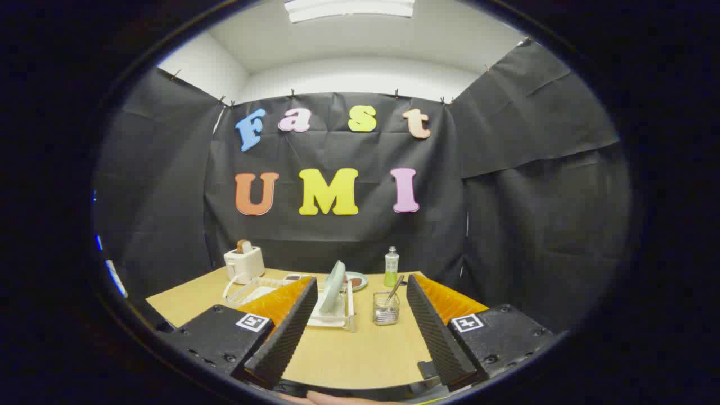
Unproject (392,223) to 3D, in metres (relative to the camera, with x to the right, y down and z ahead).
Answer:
(0.161, 0.104, 1.064)

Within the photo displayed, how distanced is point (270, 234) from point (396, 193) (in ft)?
2.672

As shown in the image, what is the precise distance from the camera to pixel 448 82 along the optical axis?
1.215 m

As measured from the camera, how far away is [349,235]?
103.5cm

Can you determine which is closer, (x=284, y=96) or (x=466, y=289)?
(x=466, y=289)

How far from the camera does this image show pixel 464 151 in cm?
105.0

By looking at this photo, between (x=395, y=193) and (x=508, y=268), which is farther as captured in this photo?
(x=395, y=193)

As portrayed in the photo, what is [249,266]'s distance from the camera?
645 millimetres

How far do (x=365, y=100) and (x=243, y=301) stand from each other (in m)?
1.534

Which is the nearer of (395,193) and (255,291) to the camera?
(255,291)

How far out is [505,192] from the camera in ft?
2.285

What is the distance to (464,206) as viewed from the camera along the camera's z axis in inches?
42.76

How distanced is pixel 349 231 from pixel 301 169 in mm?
520

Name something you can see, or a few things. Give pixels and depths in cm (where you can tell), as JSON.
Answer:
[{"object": "spoon", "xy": [394, 289], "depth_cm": 50.7}, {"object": "plate", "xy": [333, 287]}, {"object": "basket", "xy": [386, 311], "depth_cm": 43.6}, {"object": "table", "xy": [349, 354]}, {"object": "dish rack", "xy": [336, 315]}]

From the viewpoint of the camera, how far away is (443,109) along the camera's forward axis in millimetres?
1152

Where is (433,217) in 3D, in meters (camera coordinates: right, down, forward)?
(0.431, 0.075, 1.089)

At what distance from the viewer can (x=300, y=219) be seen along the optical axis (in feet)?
3.335

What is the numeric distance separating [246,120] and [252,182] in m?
0.608
